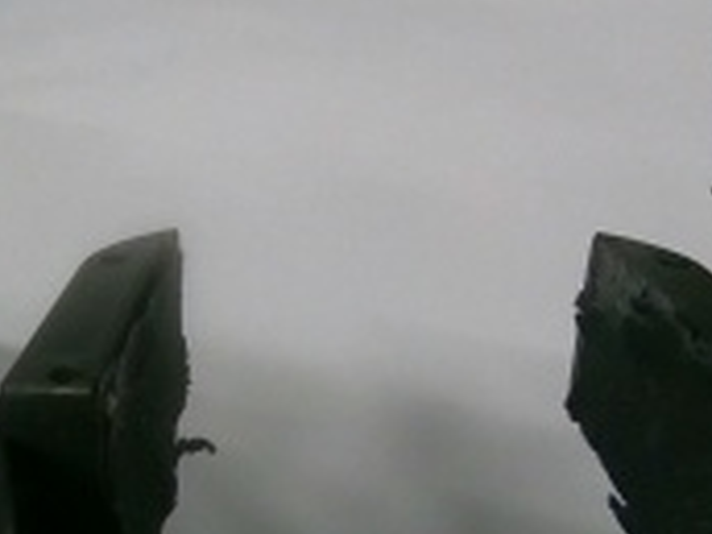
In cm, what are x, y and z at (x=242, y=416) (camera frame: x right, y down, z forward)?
(-2.0, 2.6, 15.8)

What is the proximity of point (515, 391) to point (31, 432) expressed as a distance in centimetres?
10.9

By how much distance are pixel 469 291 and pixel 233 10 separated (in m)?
0.099

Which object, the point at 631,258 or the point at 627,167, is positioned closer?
the point at 631,258

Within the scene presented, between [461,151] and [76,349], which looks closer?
[76,349]

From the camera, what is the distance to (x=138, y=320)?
0.083 meters

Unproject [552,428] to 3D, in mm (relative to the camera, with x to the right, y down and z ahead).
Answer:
(34, 28, 160)

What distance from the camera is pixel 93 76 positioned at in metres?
0.207

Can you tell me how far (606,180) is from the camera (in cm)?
19.4

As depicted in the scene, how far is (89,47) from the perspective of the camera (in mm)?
213

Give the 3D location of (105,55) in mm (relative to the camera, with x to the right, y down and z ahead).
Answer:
(-60, -51, 212)

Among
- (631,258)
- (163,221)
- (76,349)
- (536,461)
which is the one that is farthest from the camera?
(163,221)

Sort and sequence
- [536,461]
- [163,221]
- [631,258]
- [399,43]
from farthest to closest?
[399,43], [163,221], [536,461], [631,258]

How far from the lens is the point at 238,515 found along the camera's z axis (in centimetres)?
14.8

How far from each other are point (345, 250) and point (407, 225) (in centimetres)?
1.4

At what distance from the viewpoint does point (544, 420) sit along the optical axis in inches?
6.33

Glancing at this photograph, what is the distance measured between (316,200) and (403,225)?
0.062 ft

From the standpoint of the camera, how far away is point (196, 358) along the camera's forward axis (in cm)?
16.5

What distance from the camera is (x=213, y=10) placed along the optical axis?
8.77 inches

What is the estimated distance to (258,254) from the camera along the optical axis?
17.9 centimetres

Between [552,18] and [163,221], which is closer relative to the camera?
[163,221]

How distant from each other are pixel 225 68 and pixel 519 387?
0.102 m

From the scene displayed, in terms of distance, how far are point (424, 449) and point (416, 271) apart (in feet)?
0.123
